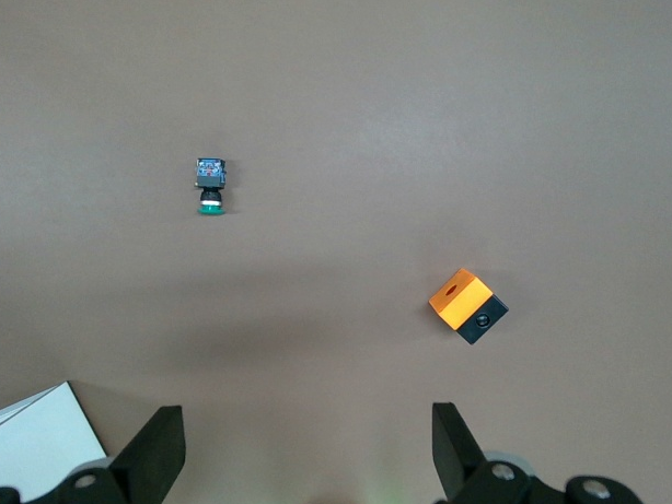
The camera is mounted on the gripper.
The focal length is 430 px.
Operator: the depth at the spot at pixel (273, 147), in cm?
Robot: Around 61.3 centimetres.
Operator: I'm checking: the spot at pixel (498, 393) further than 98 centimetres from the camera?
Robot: no
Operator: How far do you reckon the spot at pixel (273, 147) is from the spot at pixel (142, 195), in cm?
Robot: Straight line: 20.8 centimetres.
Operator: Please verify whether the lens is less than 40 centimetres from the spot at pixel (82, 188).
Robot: no
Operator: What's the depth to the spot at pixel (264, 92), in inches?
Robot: Roughly 23.7 inches from the viewpoint.
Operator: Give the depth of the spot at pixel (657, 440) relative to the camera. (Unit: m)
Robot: Roughly 0.660 metres from the viewpoint.
